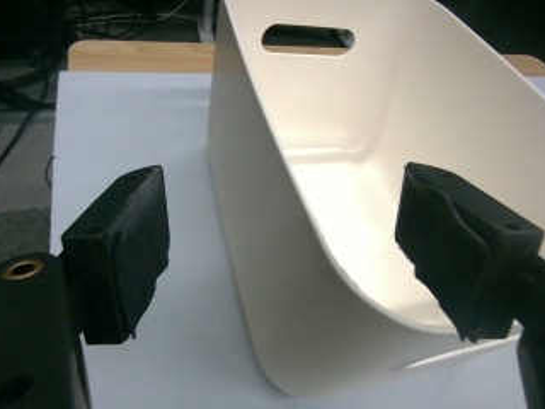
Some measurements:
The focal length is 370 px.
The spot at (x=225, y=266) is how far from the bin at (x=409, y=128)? ~20.2 cm
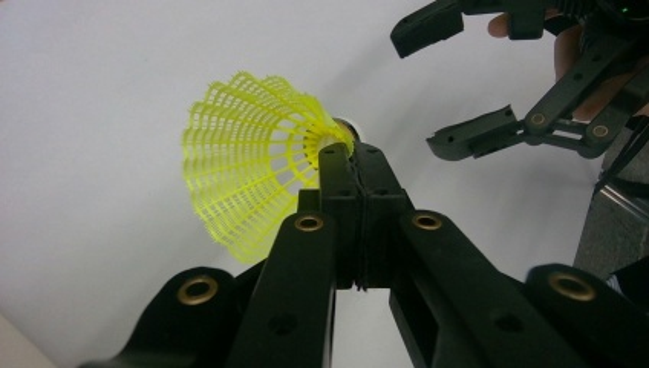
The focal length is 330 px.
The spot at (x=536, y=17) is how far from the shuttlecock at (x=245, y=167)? ~17.0 cm
